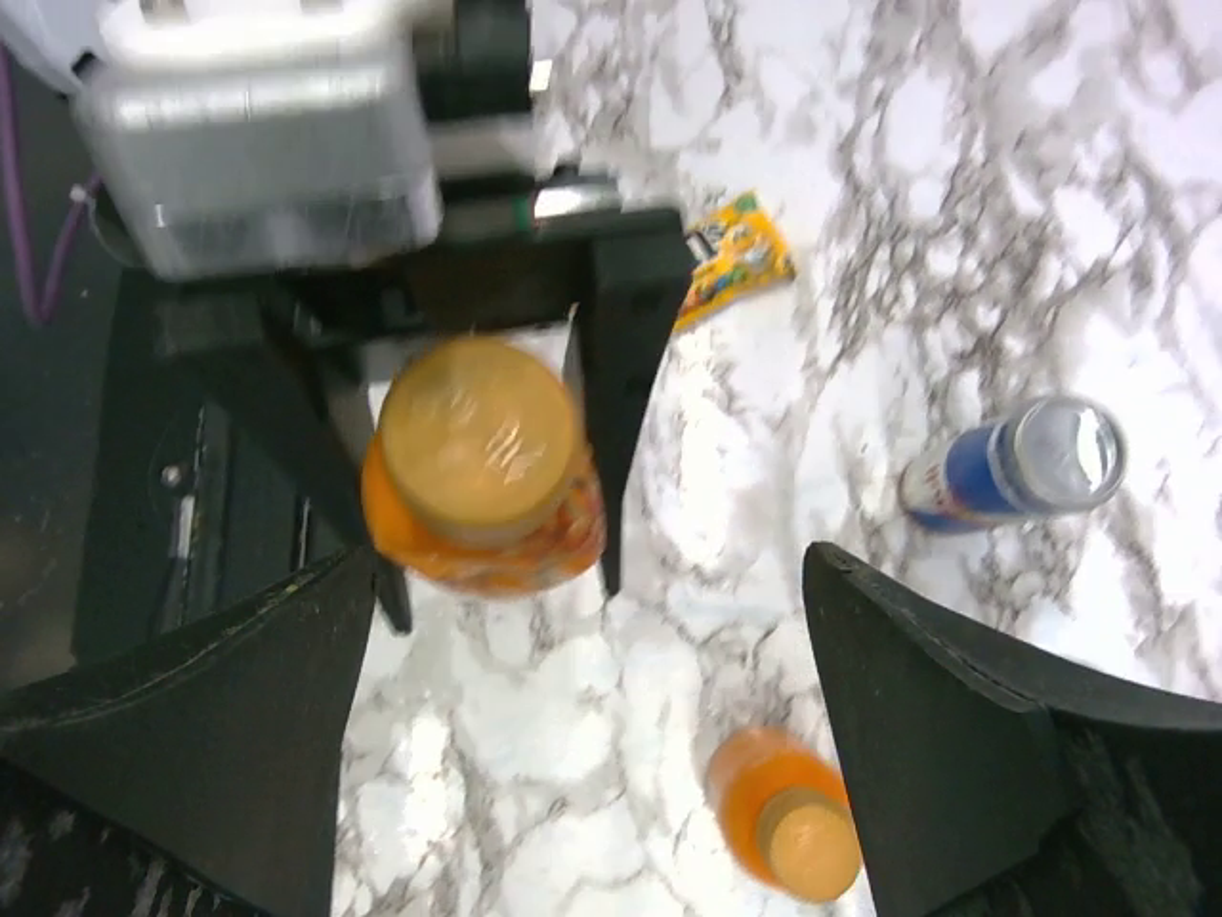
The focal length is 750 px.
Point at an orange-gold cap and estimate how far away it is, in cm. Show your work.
Location: (478, 425)
Edge pixels: (408, 367), (552, 511)
Size in pixels = sqrt((552 - 408)^2 + (511 - 367)^2) = 204 px
Physical size ≈ 4.0 cm
Depth = focal length * physical size / size in pixels = 750 * 4.0 / 204 = 14.7 cm
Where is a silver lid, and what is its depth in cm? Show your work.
Location: (1072, 449)
Edge pixels: (1069, 396), (1069, 511)
Size in pixels = 511 - 396 = 115 px
Physical size ≈ 4.9 cm
Depth = focal length * physical size / size in pixels = 750 * 4.9 / 115 = 32.0 cm
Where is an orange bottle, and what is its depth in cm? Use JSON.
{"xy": [778, 801], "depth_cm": 31.8}
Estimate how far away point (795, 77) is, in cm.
50.0
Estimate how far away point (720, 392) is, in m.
0.460
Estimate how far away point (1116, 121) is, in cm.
49.3
